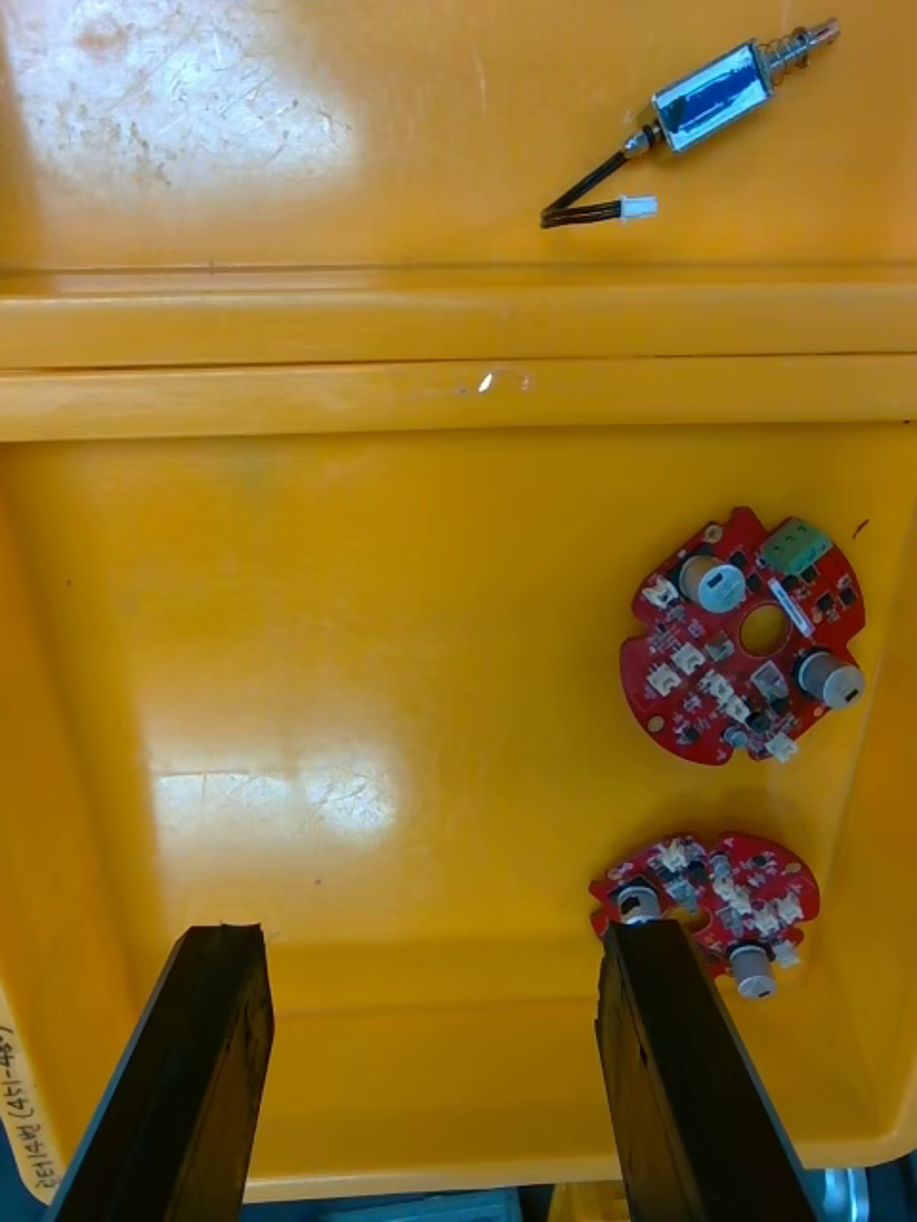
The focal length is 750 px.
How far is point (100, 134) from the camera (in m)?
0.202
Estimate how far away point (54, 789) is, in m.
0.267
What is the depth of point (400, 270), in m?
0.217
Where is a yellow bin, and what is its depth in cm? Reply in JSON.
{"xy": [323, 531], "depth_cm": 24.7}
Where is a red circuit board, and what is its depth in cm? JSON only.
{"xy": [688, 718], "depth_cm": 26.5}
